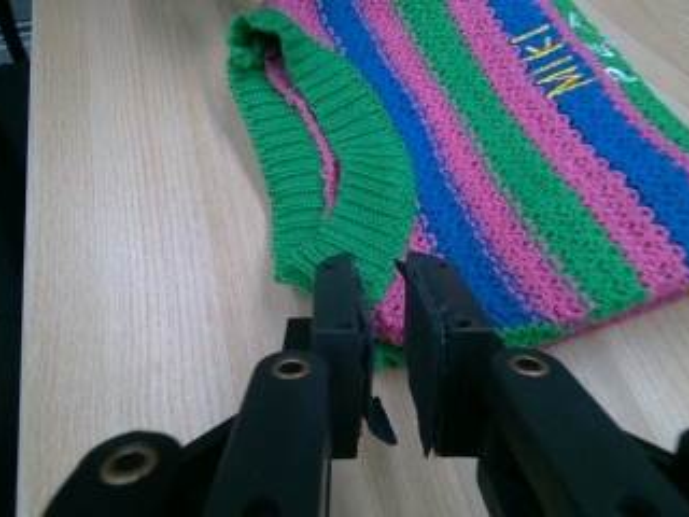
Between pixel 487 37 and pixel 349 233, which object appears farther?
pixel 487 37

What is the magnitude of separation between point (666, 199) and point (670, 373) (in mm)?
52

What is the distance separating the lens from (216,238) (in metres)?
0.16

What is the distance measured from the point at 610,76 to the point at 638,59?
2.48 inches

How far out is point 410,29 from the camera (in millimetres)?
188

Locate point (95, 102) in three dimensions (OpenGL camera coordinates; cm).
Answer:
(-10.1, 6.3, -18.8)

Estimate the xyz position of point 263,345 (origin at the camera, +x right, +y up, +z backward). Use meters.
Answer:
(-0.024, -0.026, -0.139)

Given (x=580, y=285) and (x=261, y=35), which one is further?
(x=261, y=35)

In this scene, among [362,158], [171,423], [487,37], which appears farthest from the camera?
[487,37]

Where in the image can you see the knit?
(382, 309)

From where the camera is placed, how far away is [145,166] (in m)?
0.17

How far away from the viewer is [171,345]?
140 mm

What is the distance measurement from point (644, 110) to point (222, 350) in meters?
0.15

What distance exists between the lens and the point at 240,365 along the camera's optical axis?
0.447 feet

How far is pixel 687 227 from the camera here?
0.13 meters

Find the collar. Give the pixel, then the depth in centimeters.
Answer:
(339,162), 15.5 centimeters

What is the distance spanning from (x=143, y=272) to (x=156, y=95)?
0.08m

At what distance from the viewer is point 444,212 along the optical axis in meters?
0.15

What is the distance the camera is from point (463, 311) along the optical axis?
77 millimetres
